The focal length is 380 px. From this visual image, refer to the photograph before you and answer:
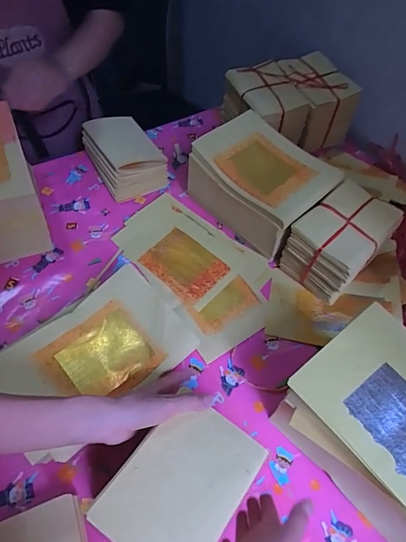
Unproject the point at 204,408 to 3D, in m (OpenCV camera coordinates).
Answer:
(0.002, 0.159, 0.435)

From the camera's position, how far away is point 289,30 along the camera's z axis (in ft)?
4.479

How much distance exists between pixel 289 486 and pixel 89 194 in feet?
2.077

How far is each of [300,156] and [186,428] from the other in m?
0.521

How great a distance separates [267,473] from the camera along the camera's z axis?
0.538m

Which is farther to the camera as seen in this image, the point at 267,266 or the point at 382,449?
the point at 267,266

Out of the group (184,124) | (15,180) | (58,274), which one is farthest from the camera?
(184,124)

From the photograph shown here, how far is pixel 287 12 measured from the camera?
4.114ft

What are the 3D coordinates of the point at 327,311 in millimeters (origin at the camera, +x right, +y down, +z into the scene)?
(223, 73, 671)

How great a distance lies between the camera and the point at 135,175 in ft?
2.428

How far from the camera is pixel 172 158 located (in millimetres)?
828

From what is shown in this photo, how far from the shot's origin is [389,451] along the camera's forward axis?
0.405 metres

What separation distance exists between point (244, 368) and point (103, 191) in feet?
1.500

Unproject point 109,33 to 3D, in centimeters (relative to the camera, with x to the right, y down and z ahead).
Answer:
(-18.9, -48.4, 76.3)

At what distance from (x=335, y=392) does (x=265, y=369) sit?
0.188 meters

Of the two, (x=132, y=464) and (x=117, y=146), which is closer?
(x=132, y=464)

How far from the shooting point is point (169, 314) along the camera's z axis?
0.531 m

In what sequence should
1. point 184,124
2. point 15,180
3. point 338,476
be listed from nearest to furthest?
point 338,476 < point 15,180 < point 184,124

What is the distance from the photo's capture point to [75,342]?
1.706 ft

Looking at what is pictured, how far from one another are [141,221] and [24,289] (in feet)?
0.801

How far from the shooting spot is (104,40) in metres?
0.742

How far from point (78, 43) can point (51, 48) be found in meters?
0.054

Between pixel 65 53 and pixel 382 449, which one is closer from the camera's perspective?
pixel 382 449
